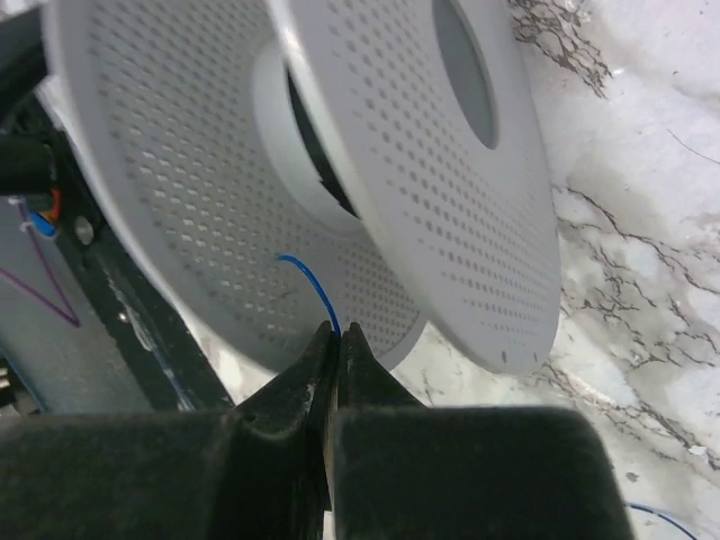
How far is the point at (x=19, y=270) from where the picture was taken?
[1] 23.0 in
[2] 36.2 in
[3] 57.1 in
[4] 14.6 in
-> 1
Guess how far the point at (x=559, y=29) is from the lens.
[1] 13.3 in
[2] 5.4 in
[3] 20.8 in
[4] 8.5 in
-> 4
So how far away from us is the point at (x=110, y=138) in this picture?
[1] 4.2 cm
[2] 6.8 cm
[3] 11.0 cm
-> 3
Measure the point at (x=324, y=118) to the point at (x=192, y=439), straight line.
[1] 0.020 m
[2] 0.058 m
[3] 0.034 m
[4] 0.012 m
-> 2
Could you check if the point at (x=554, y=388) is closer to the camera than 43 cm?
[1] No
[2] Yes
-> 2
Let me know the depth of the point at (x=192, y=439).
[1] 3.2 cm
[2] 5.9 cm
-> 1
